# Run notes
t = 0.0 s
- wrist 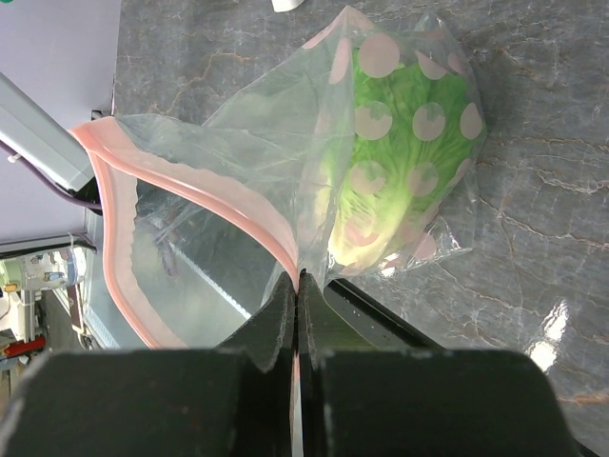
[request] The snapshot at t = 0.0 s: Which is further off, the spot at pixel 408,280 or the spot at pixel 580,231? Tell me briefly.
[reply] The spot at pixel 408,280 is deeper.
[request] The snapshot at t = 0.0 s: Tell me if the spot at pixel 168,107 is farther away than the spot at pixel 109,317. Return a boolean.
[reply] False
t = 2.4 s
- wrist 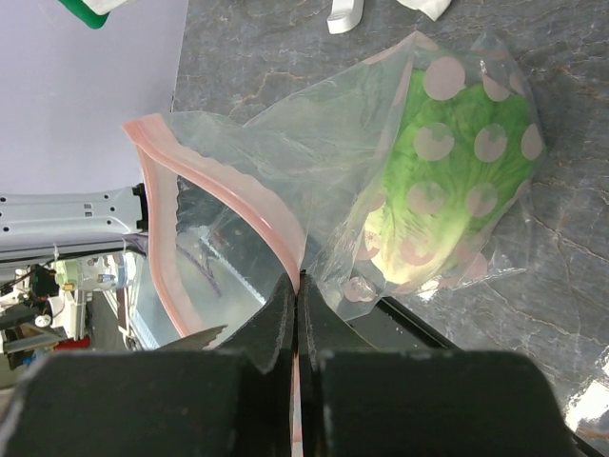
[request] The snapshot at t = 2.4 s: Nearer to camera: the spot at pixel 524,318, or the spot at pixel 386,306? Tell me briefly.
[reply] The spot at pixel 524,318.
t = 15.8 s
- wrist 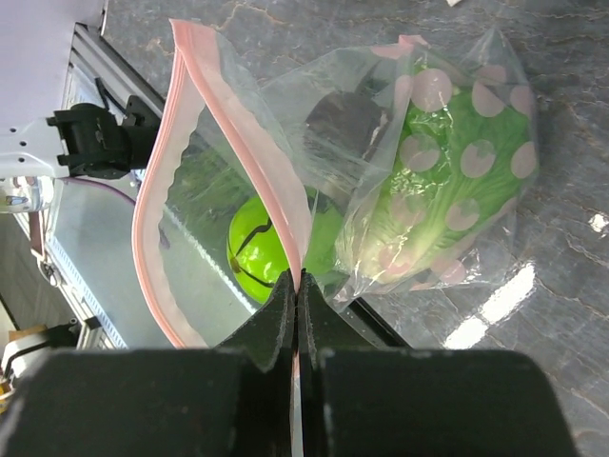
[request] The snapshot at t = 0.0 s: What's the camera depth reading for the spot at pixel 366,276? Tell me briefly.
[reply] Roughly 15.7 inches from the viewpoint.
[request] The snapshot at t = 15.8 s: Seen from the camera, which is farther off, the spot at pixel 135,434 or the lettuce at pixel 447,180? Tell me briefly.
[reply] My answer is the lettuce at pixel 447,180.
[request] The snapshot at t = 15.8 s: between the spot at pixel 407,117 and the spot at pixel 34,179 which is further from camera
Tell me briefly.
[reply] Farther: the spot at pixel 34,179
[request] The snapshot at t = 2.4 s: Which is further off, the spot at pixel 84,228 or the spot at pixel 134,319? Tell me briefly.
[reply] The farther one is the spot at pixel 134,319.
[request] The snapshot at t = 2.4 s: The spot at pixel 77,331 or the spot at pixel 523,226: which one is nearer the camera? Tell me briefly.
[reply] The spot at pixel 523,226, it seems.
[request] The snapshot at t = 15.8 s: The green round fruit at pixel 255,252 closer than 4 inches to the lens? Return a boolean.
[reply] False
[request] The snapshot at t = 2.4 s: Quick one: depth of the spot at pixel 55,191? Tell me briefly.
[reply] It's roughly 29.7 inches from the lens.
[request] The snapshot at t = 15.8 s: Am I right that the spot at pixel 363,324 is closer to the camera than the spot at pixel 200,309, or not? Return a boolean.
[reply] True
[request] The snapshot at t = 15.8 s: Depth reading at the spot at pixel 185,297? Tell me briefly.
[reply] That's 23.7 inches.
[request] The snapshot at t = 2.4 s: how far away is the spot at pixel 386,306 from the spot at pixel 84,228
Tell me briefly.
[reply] 15.7 inches or so.
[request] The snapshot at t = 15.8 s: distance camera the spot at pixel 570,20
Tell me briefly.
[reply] Depth: 10.6 inches.
